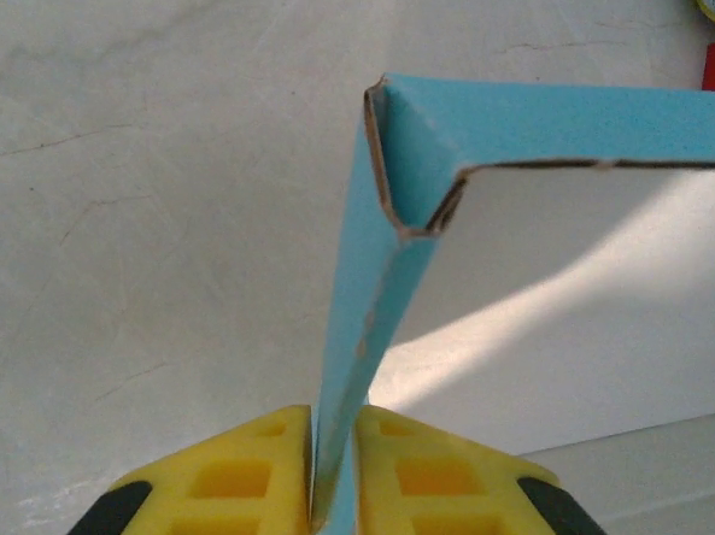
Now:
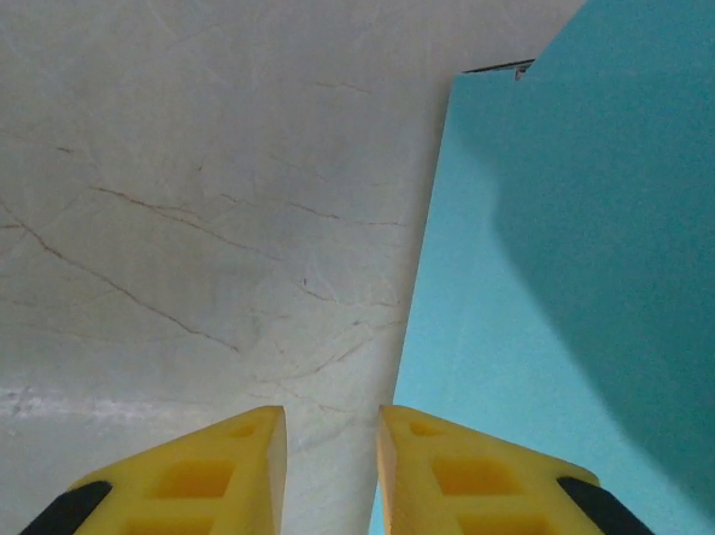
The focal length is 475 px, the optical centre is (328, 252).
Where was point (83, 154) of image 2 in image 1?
out of view
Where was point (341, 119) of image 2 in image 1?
[146, 407]
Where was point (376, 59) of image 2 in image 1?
[152, 333]
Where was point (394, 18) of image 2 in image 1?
[149, 285]
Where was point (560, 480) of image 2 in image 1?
on the gripper
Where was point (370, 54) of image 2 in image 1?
[142, 334]
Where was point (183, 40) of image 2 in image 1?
out of view
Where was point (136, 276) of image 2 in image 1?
out of view
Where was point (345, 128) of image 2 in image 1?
[155, 410]
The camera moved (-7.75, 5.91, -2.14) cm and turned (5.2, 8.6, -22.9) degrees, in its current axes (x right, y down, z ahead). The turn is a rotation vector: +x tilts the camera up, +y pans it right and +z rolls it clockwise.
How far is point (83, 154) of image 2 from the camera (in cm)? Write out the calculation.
Match in image 1: out of view, so can't triangulate
Depth by eye: about 9.6 cm
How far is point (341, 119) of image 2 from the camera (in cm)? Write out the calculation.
Match in image 1: (146, 407)
Lens distortion: small
Corrected for the turn = (146, 407) rotated by (-5.2, -8.6, 22.9) degrees = (-9, 361)
Shift in x = -9 - 341 = -350 px
Pixels from centre = -9 - 328 = -337 px
Depth = (focal length * move right - pixels from centre * move ahead) / shift = (475 * (-7.75) - (-337) * (-2.14)) / (-350) = (-3681.25 - 721.18) / (-350) = -4402.43 / (-350) = 12.6 cm
